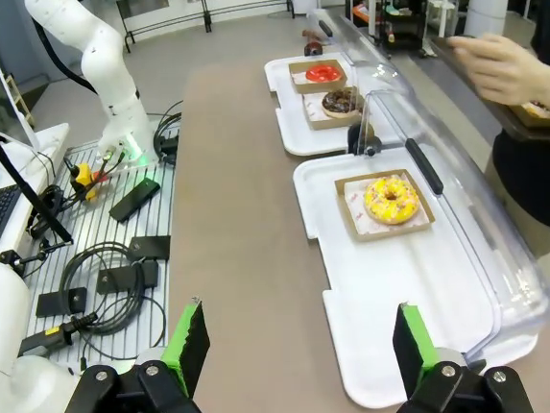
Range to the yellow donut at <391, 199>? 59.4 cm
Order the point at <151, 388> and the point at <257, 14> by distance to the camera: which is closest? the point at <151, 388>
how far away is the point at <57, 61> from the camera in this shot 78.7 cm
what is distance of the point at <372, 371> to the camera 41.2 cm
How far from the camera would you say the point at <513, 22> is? 338.9 cm
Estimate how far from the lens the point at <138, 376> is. 8.8 cm
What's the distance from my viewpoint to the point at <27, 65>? 335.7 cm
